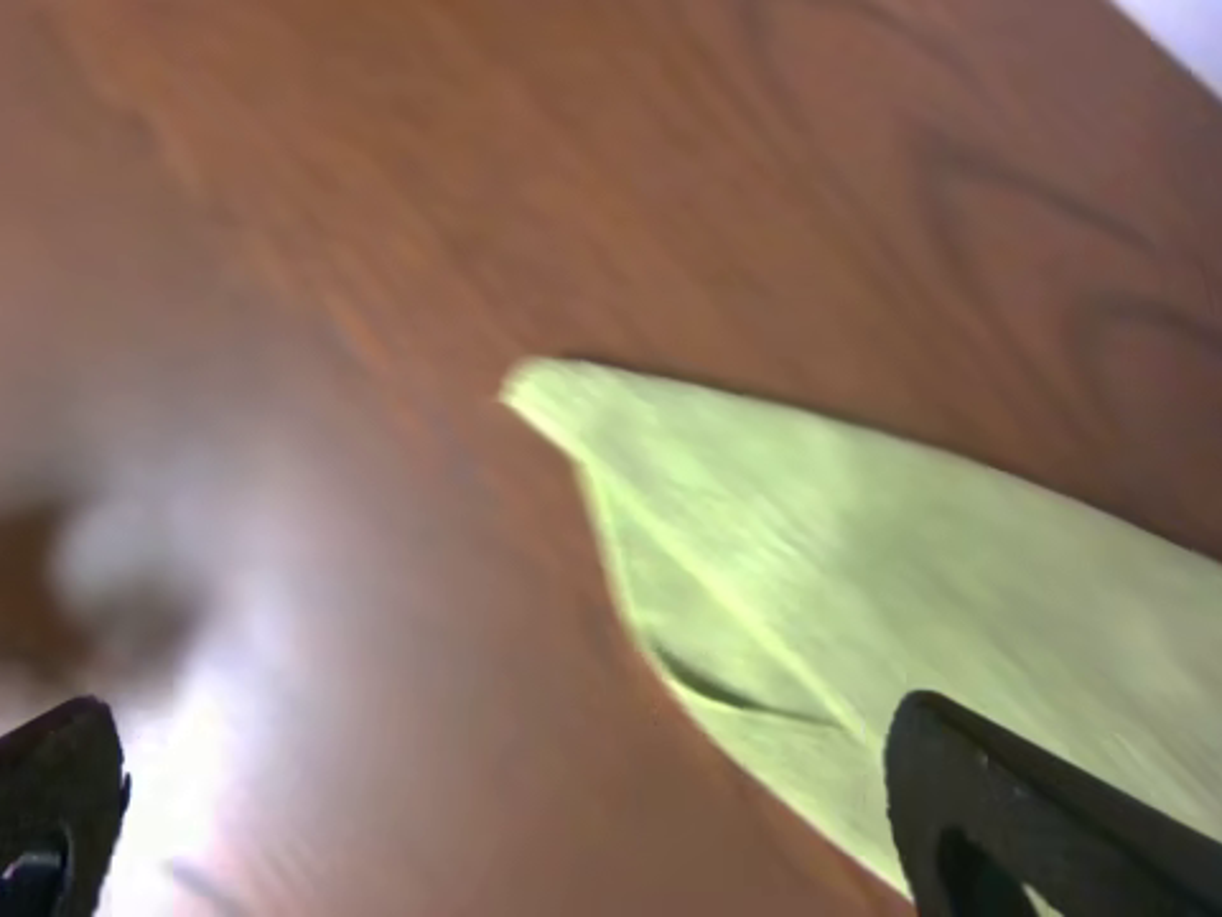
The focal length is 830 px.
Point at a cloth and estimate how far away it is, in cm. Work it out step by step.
Location: (907, 635)
Endpoints: (843, 848), (960, 460)
Span in pixels = √((960 - 843)² + (848 - 460)²) = 405 px
Actual span ≈ 16.6 cm
Distance from the camera = focal length × actual span / span in pixels = 830 × 16.6 / 405 = 34.0 cm
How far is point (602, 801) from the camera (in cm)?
34.4
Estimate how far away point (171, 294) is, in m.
0.374
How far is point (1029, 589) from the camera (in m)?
0.337
